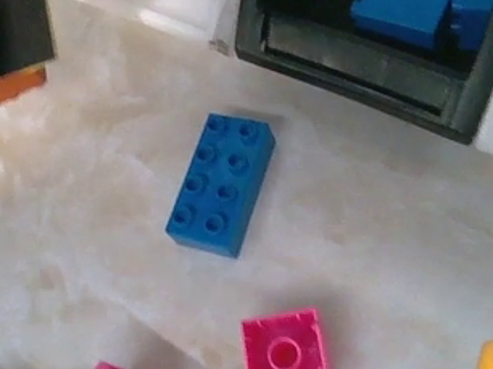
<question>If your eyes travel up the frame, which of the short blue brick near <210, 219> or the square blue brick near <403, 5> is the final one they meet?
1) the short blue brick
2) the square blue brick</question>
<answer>2</answer>
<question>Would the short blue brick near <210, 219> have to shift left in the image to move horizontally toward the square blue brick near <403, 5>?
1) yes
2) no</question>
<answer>2</answer>
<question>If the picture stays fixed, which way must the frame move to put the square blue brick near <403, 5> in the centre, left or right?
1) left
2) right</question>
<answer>2</answer>
